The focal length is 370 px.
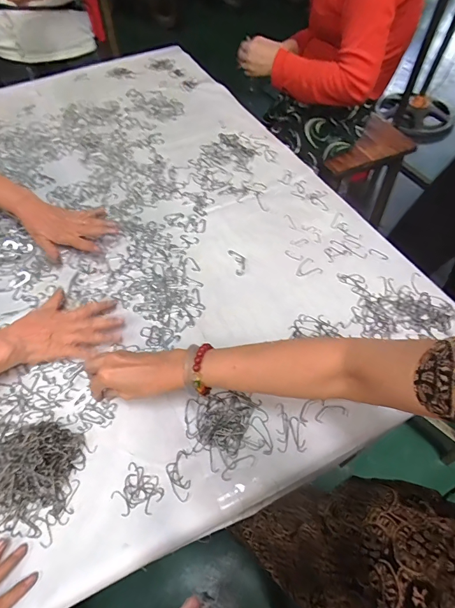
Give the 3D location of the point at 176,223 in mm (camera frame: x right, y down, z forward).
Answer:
(-97, -151, 708)

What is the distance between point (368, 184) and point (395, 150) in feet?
1.77

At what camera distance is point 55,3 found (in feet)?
3.42

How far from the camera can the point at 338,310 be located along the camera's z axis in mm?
593

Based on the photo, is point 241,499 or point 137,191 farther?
point 137,191

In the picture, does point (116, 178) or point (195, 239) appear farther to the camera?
point (116, 178)

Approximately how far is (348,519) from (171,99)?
972 millimetres

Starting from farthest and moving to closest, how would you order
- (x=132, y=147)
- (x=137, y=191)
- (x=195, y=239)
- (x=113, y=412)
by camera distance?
(x=132, y=147) > (x=137, y=191) > (x=195, y=239) > (x=113, y=412)

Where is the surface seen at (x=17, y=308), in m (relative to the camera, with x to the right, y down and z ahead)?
(-0.344, 0.008, 0.592)

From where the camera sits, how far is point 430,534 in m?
0.38

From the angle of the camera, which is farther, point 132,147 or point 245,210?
point 132,147

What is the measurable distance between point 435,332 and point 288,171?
434mm

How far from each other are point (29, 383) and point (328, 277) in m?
0.50

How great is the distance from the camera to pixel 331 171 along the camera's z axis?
3.594 ft

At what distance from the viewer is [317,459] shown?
45.5cm

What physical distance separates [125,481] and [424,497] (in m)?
0.38

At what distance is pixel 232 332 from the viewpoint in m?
0.57

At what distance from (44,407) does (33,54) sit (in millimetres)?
1022

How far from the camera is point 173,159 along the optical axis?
818 millimetres

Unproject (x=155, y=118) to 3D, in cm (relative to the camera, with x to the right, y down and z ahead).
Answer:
(-17.3, -43.7, 90.0)

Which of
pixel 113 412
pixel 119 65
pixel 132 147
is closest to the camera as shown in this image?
pixel 113 412

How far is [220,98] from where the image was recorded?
0.95 m

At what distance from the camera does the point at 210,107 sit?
3.076 ft
